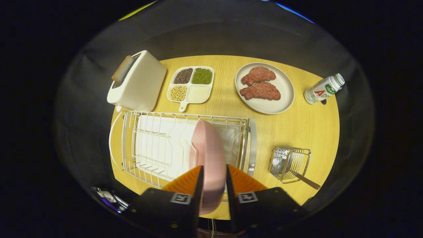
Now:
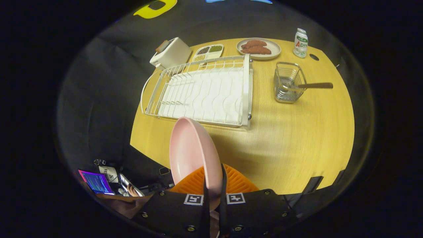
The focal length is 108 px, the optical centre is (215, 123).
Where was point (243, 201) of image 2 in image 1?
on the gripper
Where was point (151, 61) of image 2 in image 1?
[109, 102]
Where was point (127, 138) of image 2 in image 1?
[106, 165]
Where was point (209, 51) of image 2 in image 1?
[191, 79]
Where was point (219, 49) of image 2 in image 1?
[208, 80]
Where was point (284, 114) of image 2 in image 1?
[272, 183]
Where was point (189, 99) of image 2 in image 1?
[169, 161]
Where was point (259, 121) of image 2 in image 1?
hidden
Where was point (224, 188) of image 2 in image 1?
on the gripper
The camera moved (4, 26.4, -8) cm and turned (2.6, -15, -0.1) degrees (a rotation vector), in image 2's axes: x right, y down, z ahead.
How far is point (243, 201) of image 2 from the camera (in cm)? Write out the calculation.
In image 1: it moves with the camera, so can't triangulate
Depth by eye ≈ 5.8 cm
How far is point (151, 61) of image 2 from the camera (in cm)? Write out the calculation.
In image 1: (109, 102)
Lens distortion: too large to triangulate
Depth by eye ≈ 35.9 cm
